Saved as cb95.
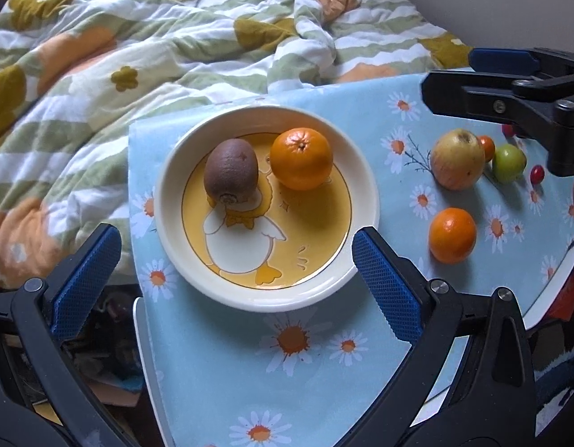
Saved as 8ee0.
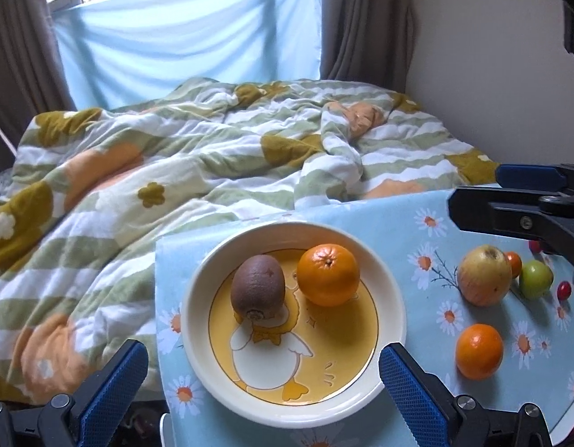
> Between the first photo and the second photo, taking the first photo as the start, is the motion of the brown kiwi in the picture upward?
no
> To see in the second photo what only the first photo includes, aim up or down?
down
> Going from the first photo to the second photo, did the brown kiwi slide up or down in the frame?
down
